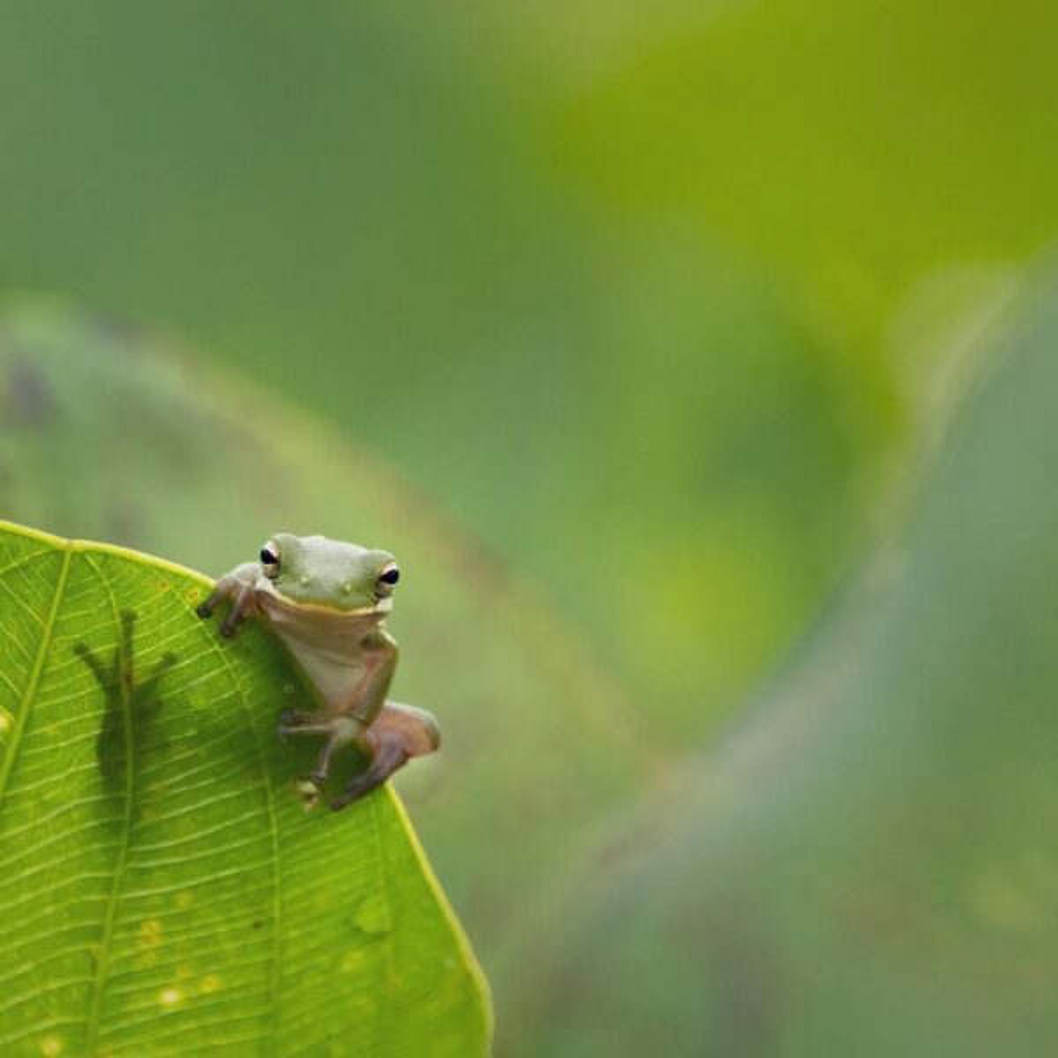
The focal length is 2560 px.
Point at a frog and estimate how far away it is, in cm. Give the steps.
Position in the image: (330, 653)
Endpoints: (281, 533), (387, 780)
Span in pixels = sqrt((387 - 281)^2 + (780 - 533)^2) = 269 px
Real span: about 2.2 cm
Depth = focal length * real span / span in pixels = 2560 * 2.2 / 269 = 20.9 cm
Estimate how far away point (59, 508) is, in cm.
26.1
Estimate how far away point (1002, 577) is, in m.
0.24
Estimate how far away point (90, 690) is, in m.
0.17
